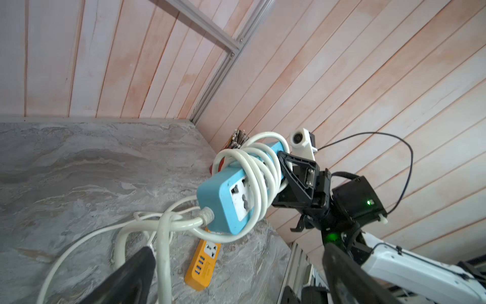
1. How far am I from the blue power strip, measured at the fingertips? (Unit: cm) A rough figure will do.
6
